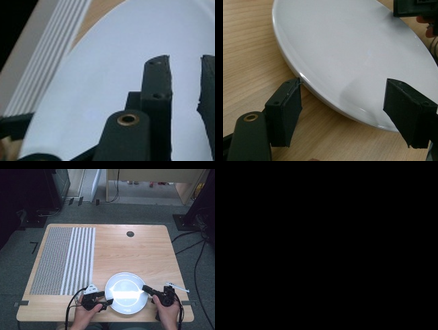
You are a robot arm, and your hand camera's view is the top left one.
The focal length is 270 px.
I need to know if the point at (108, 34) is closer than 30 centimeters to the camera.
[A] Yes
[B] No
A
